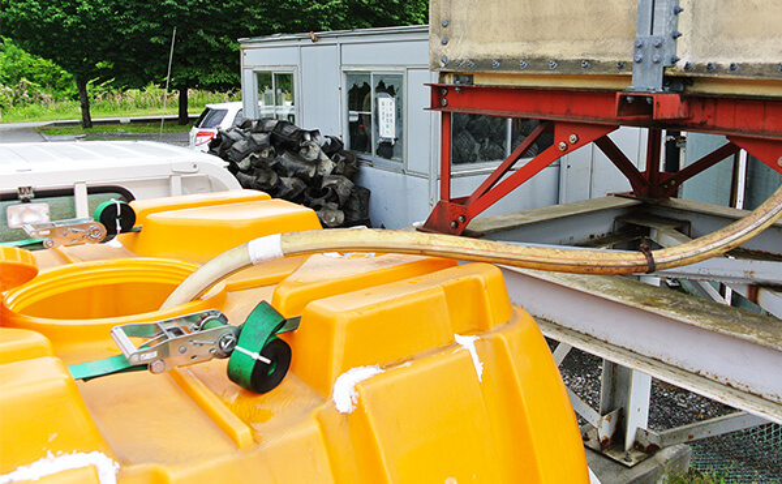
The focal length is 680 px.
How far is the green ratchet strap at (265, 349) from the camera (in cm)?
136.5
